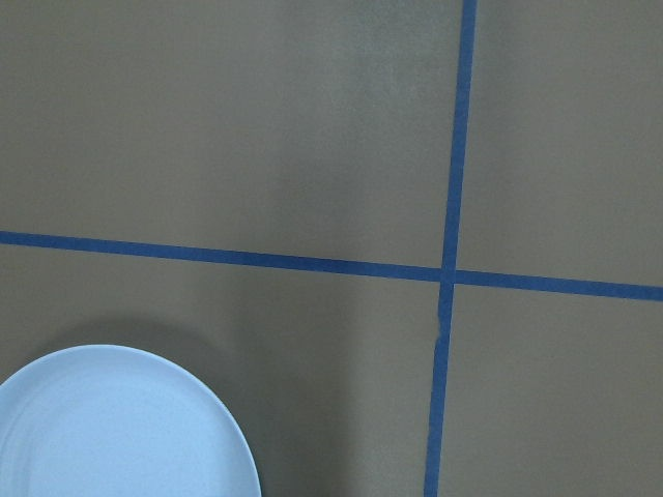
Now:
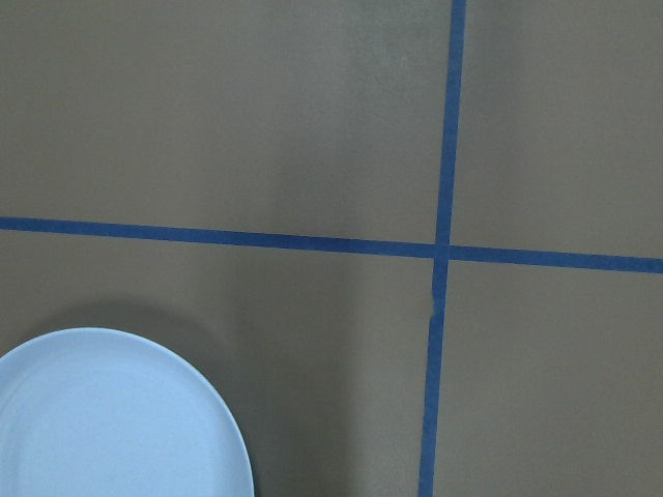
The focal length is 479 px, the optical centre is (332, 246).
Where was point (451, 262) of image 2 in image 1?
[457, 286]
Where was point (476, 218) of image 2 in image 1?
[481, 244]
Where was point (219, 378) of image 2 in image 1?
[227, 395]
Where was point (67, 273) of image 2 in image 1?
[80, 290]
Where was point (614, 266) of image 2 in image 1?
[614, 293]
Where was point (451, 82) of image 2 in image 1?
[458, 111]
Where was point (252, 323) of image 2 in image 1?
[261, 342]
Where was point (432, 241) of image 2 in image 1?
[438, 266]
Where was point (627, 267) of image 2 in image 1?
[626, 294]
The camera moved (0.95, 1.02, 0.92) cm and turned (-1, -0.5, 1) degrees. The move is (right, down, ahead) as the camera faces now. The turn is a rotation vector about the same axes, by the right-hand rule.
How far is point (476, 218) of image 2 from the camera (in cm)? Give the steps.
In image 1: (481, 244)
Lens distortion: small
With the camera's turn undone = (481, 244) rotated by (1, 0.5, -1) degrees = (486, 233)
Parallax in y = 233 - 218 = 15 px
Pixels from centre = 233 - 246 = -13 px
Depth = (focal length × move down - pixels from centre × move ahead) / parallax = (479 × 1.02 - (-13) × 0.92) / 15 = (488.58 - (-11.96)) / 15 = 500.54 / 15 = 33.4 cm
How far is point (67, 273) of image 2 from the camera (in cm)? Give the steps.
In image 1: (80, 290)
Lens distortion: small
With the camera's turn undone = (80, 290) rotated by (1, 0.5, -1) degrees = (86, 286)
Parallax in x = 86 - 67 = 19 px
Pixels from centre = 86 - 332 = -246 px
Depth = (focal length × move right - pixels from centre × move ahead) / parallax = (479 × 0.95 - (-246) × 0.92) / 19 = (455.05 - (-226.32)) / 19 = 681.37 / 19 = 35.9 cm
